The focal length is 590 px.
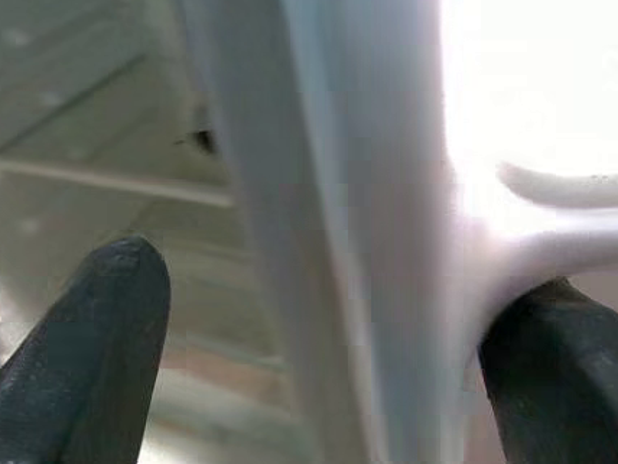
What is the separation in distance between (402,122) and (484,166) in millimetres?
13

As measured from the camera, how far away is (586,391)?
6.8cm

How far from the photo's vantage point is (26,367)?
0.06 m

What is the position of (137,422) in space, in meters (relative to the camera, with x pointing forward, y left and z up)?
(0.079, 0.024, -0.027)

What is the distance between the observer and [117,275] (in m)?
0.08

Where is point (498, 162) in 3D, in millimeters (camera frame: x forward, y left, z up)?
(81, -26, 9)

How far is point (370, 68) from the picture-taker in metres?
0.08

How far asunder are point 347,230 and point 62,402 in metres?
0.05

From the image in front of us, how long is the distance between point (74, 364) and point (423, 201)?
0.05 metres

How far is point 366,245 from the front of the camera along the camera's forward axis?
0.09 metres

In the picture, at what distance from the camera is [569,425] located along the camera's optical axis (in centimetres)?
7.0

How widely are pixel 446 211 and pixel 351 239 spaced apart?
0.01 meters

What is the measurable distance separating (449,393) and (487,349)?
1.1 centimetres

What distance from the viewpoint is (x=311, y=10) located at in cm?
7.6

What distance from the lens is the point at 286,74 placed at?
83 millimetres

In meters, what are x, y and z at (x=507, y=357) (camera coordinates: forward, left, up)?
(0.084, -0.028, -0.018)

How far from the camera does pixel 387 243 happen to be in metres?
0.08

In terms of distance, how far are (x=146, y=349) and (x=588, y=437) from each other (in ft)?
0.20

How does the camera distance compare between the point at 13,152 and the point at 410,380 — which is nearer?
the point at 410,380
